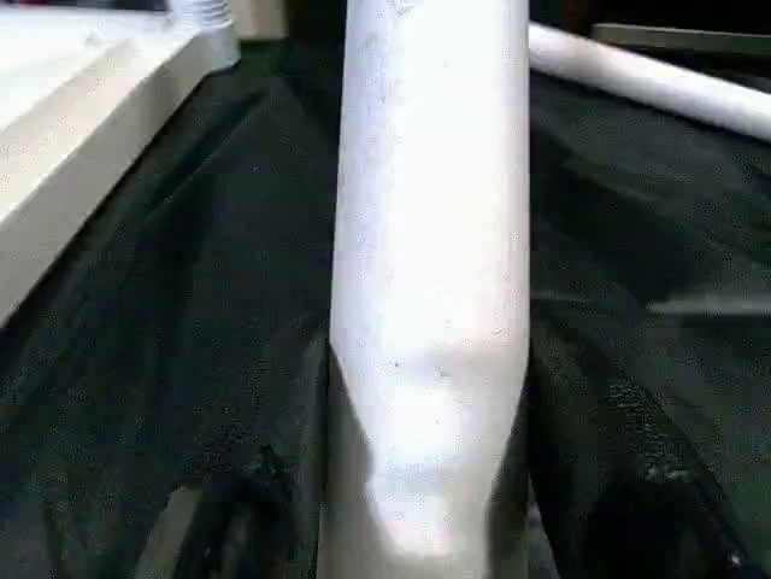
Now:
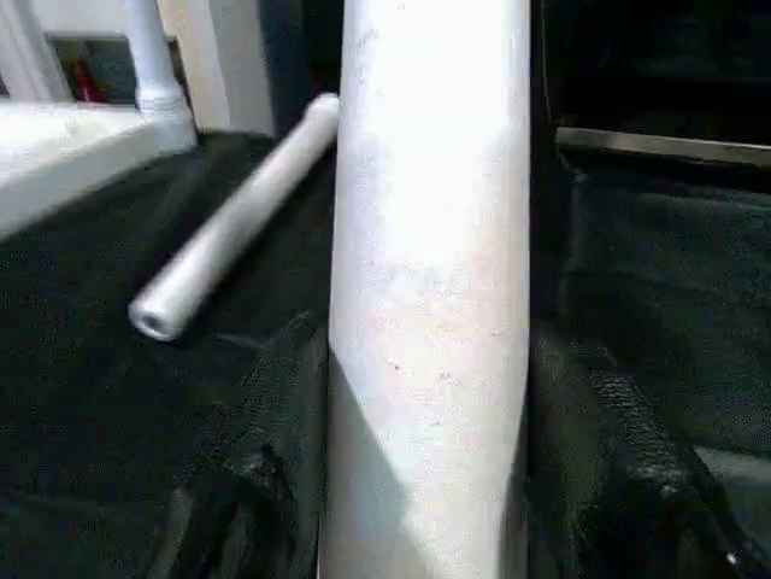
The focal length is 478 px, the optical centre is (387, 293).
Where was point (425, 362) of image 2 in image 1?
moved
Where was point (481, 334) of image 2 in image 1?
moved
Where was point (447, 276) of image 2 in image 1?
moved
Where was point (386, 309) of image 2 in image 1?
moved
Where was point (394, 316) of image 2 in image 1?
moved
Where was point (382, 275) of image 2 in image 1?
moved
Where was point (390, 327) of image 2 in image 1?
moved
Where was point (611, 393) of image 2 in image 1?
on the gripper
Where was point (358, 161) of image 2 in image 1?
moved
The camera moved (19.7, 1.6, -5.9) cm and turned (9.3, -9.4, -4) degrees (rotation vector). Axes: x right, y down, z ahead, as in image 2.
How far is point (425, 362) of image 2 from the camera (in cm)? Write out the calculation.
In image 1: it moved, so can't triangulate
Depth by eye ~ 8.3 cm
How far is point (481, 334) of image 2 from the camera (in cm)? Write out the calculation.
In image 1: it moved, so can't triangulate
Depth by eye ~ 8.5 cm
